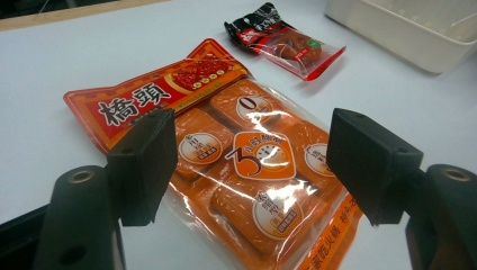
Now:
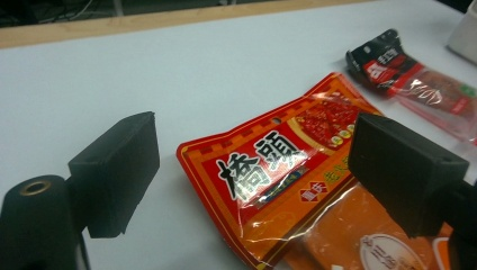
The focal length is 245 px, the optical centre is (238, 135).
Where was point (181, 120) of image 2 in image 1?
[83, 83]
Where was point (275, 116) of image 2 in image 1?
[155, 73]
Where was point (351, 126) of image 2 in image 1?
[213, 76]
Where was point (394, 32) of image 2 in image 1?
[270, 5]
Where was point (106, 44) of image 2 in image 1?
[27, 34]
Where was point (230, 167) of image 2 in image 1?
[110, 107]
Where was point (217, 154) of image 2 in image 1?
[101, 99]
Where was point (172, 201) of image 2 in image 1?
[68, 131]
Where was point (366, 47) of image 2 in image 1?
[245, 19]
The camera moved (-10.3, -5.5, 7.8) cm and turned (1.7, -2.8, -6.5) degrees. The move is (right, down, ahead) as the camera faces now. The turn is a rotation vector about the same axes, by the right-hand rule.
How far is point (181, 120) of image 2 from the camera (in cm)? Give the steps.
Same point in image 1: (83, 83)
Lens distortion: small
With the camera's turn undone = (83, 83) rotated by (-1.7, 2.8, 6.5) degrees = (106, 76)
Shift in x = 106 − 181 = -75 px
Pixels from centre = 106 − 238 = -132 px
Depth = (focal length × move right − pixels from centre × move ahead) / shift = (245 × (-10.3) − (-132) × 7.8) / (-75) = (-2523.5 − (-1029.6)) / (-75) = -1493.9 / (-75) = 19.9 cm
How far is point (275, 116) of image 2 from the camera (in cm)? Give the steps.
Same point in image 1: (155, 73)
Lens distortion: small
With the camera's turn undone = (155, 73) rotated by (-1.7, 2.8, 6.5) degrees = (176, 73)
Shift in x = 176 − 275 = -99 px
Pixels from centre = 176 − 238 = -62 px
Depth = (focal length × move right − pixels from centre × move ahead) / shift = (245 × (-10.3) − (-62) × 7.8) / (-99) = (-2523.5 − (-483.6)) / (-99) = -2039.9 / (-99) = 20.6 cm
